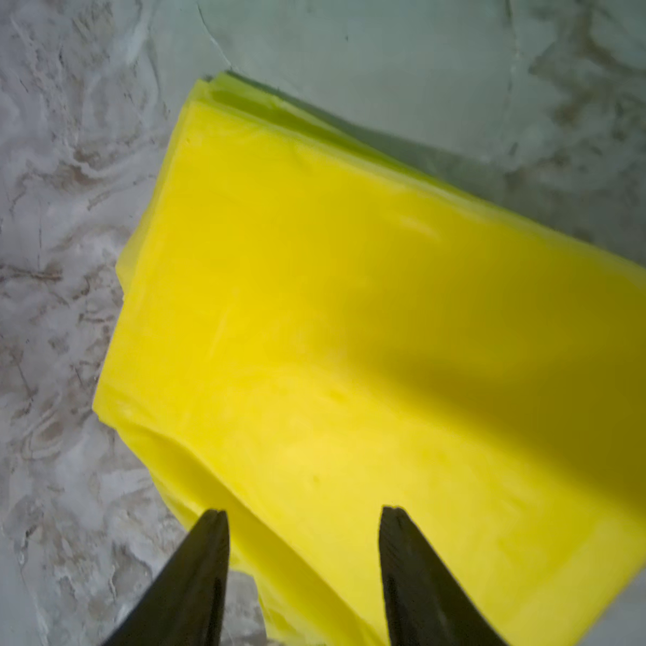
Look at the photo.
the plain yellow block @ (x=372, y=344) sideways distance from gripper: 25 millimeters to the right
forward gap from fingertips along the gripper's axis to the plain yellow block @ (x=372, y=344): 61 millimeters
